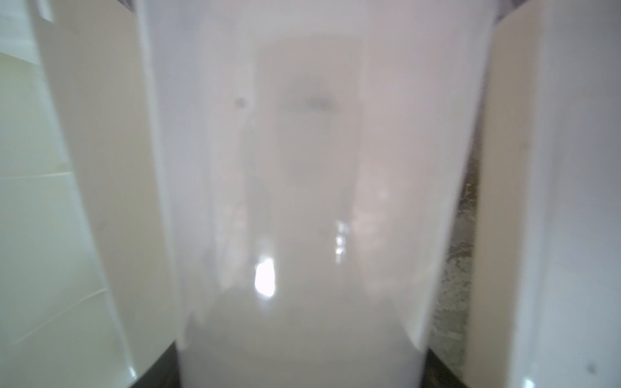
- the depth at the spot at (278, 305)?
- Roughly 0.148 m
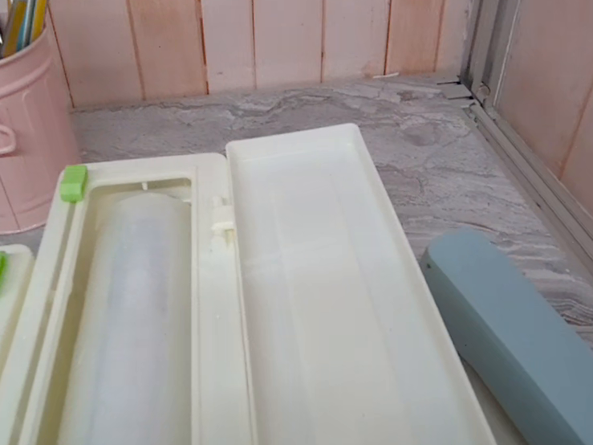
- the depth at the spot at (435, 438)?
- Roughly 0.182 m
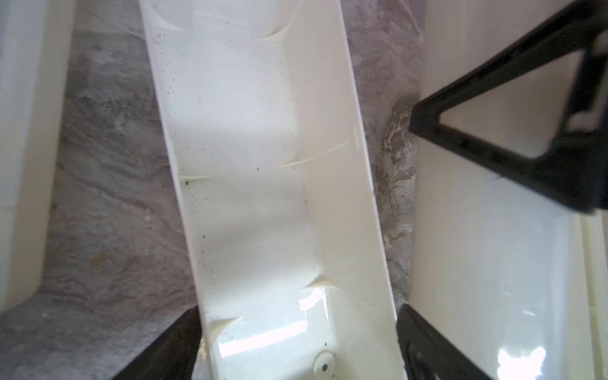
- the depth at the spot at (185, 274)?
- Roughly 0.123 m
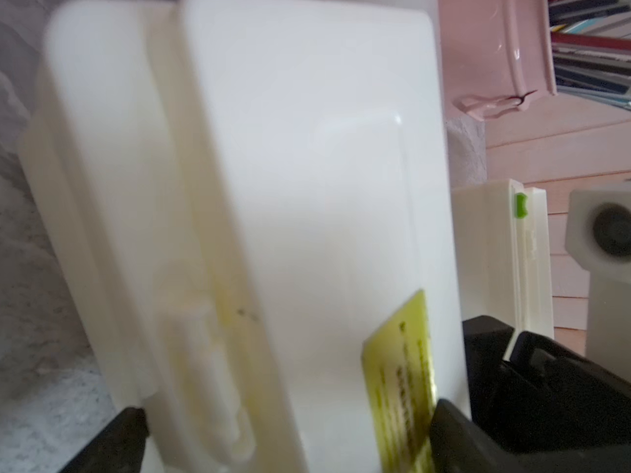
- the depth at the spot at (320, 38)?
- Roughly 0.061 m
